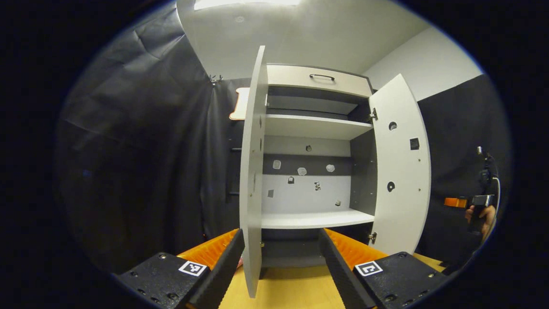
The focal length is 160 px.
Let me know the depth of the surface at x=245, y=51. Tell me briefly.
Around 147.8 cm.

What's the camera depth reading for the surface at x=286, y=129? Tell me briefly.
Estimated at 67.2 cm.

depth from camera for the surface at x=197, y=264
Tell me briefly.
I'd say 6.3 cm.

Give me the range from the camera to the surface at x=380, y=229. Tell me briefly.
It's 40.9 cm away.

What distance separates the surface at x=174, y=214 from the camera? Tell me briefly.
58.3 cm.

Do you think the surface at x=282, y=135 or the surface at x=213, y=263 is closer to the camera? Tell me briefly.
The surface at x=213, y=263, by the look of it.

